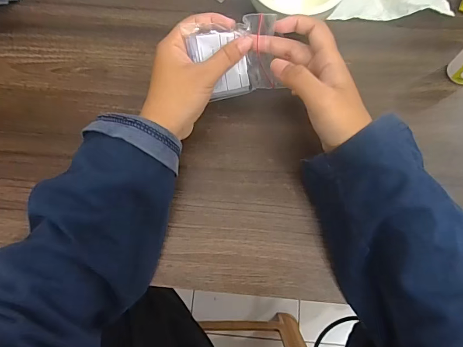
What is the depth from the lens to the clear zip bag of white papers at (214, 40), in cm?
29.5
